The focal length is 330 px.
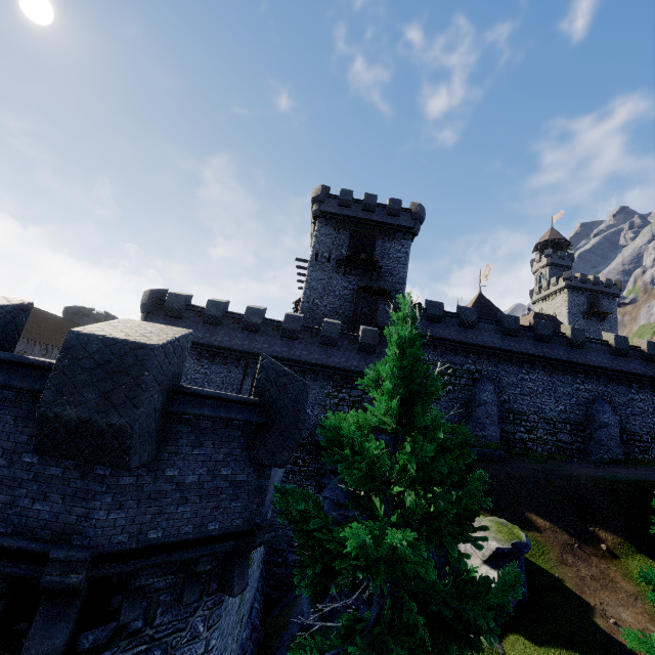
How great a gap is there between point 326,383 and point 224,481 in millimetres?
18743

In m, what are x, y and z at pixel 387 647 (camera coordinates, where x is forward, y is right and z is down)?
(5.14, 0.94, 5.02)

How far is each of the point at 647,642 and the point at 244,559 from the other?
7714 millimetres

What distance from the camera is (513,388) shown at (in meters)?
28.6

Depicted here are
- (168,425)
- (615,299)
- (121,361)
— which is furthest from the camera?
(615,299)

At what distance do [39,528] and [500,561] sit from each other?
44.0 ft

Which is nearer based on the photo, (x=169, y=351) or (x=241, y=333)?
(x=169, y=351)

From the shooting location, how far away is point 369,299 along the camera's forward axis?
31703 mm

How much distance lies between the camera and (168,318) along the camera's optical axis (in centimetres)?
2497

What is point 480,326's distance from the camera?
29250 millimetres

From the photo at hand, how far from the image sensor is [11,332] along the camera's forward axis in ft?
18.8

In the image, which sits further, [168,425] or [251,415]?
[251,415]

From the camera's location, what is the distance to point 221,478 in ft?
20.8

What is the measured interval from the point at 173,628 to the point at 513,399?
29.3m

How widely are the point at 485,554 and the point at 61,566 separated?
12736 millimetres

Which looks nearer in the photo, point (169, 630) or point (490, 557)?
point (169, 630)

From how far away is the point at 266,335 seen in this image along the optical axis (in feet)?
82.4

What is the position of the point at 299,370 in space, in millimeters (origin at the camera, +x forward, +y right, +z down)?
(25094, -2156, 3333)

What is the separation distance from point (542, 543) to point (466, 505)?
13.0m

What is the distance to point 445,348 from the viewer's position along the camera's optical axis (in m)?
28.9

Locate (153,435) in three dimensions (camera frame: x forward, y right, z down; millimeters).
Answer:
(5199, -2770, 1714)

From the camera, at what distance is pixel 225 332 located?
2498 centimetres

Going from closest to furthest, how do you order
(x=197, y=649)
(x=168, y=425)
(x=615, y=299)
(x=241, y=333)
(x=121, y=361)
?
(x=121, y=361)
(x=168, y=425)
(x=197, y=649)
(x=241, y=333)
(x=615, y=299)
